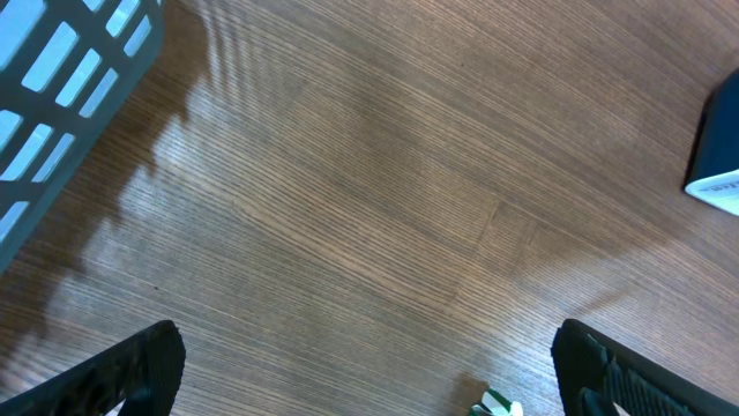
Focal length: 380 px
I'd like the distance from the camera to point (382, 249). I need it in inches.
roughly 10.2 in
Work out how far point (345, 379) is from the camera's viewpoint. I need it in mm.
roughly 248 mm
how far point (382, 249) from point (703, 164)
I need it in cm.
roughly 27.5 cm
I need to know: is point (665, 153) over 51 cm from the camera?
no
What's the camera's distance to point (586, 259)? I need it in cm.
roughly 29.4 cm
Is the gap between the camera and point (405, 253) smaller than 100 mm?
no
